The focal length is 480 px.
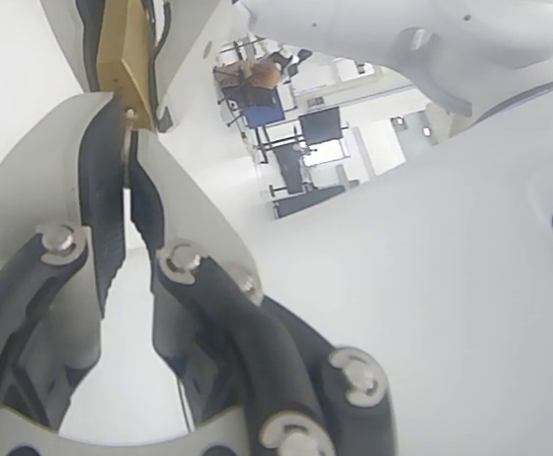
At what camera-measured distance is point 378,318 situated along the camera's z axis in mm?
349

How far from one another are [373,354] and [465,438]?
63 mm

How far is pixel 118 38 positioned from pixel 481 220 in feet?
0.952

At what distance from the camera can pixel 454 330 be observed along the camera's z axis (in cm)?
33.4

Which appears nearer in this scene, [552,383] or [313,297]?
[552,383]

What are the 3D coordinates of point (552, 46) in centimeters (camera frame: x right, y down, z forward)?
(23.4, -15.5, 44.8)

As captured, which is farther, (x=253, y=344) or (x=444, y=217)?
(x=444, y=217)

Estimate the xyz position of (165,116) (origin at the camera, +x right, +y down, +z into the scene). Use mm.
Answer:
(-31, -31, 132)

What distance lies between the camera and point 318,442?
0.068 meters

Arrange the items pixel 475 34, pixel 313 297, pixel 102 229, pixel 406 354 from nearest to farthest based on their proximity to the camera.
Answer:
1. pixel 102 229
2. pixel 406 354
3. pixel 313 297
4. pixel 475 34

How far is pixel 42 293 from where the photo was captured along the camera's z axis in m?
0.079

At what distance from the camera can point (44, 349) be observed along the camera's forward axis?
82 millimetres

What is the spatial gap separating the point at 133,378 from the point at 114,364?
0.060 ft

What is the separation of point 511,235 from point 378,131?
18.384 ft

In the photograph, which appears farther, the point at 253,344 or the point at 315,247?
the point at 315,247

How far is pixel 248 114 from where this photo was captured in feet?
18.332

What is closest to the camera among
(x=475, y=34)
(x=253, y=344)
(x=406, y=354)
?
(x=253, y=344)

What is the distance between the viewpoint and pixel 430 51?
1.649 feet

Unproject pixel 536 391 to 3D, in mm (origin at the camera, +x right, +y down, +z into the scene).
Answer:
(137, 86, 314)

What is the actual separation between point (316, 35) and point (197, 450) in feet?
1.619

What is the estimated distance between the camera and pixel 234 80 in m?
5.322

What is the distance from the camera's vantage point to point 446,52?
19.18 inches

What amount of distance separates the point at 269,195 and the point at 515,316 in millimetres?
5480
